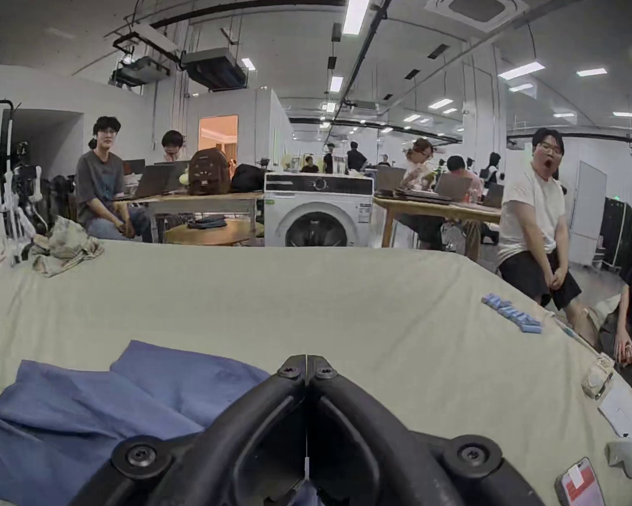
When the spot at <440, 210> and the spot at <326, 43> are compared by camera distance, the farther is the spot at <326, 43>.
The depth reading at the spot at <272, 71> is 5.89 metres.
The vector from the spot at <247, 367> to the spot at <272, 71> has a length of 8.08 metres.
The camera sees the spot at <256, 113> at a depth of 5.30 metres.
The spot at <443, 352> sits 0.37 metres from the camera.
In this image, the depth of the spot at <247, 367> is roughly 0.32 metres.
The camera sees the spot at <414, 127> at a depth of 7.17 metres.
